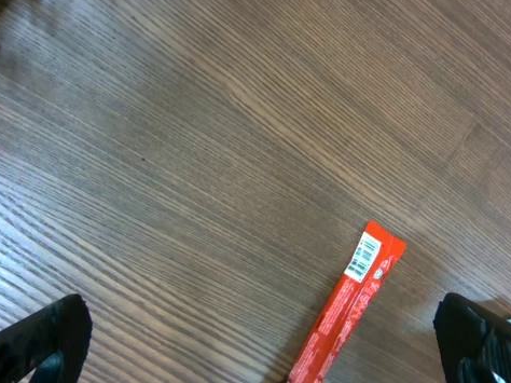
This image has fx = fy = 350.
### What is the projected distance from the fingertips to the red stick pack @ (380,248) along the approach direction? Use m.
The red stick pack: 0.14 meters.

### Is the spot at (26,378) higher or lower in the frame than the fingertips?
In the frame, the spot at (26,378) appears lower than the fingertips.

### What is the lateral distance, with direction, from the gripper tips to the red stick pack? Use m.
Best guess: 0.08 meters to the right.

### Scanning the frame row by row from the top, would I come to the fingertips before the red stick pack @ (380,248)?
No.

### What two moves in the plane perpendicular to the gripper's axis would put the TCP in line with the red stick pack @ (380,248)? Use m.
Move the gripper 0.08 meters to the right and 0.08 meters down.

